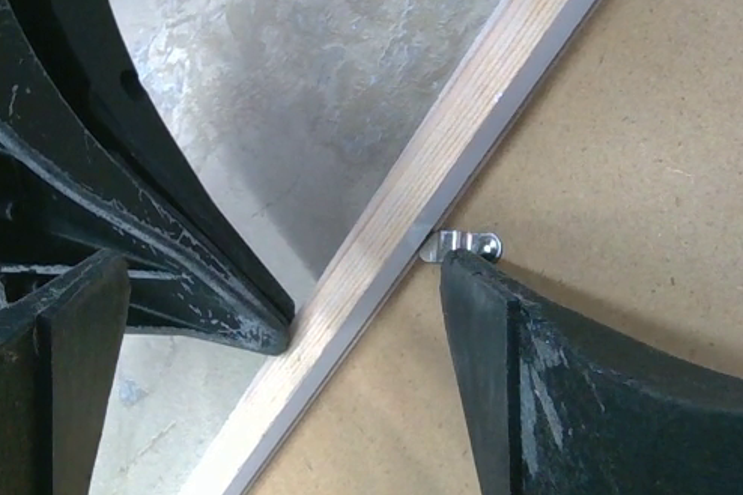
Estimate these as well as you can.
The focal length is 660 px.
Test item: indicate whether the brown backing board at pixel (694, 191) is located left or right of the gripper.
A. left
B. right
B. right
